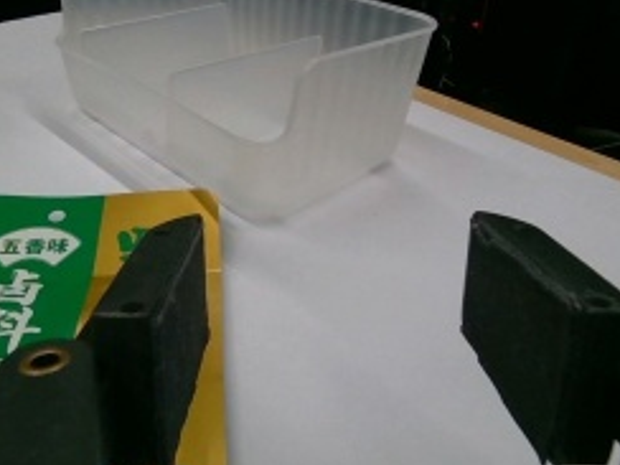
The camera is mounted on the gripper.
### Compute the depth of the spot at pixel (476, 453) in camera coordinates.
roughly 20.2 cm

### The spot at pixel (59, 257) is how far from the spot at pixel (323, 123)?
roughly 14.3 cm

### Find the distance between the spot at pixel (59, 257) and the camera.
roughly 25.3 cm

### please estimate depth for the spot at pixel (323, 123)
roughly 27.9 cm

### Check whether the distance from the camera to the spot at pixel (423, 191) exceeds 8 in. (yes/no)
yes

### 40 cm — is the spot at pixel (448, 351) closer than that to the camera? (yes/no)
yes

